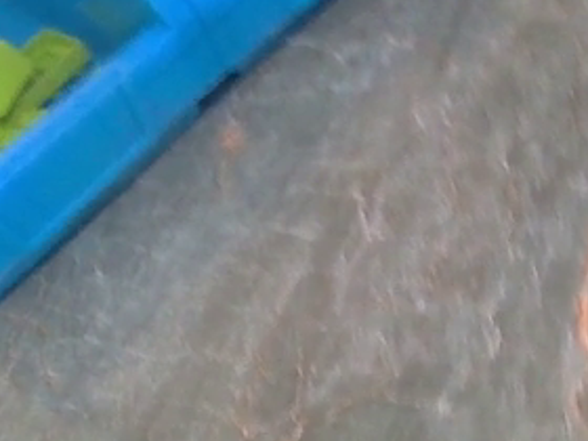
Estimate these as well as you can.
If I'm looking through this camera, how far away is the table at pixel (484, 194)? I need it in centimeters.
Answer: The depth is 30.8 centimeters.
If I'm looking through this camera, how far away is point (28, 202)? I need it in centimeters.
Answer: The depth is 32.5 centimeters.
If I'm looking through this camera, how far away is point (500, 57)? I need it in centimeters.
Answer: The depth is 34.8 centimeters.
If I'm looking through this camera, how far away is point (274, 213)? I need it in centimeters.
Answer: The depth is 33.7 centimeters.
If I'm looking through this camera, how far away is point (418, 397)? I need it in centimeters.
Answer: The depth is 26.8 centimeters.
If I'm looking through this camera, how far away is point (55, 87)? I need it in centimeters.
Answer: The depth is 42.2 centimeters.
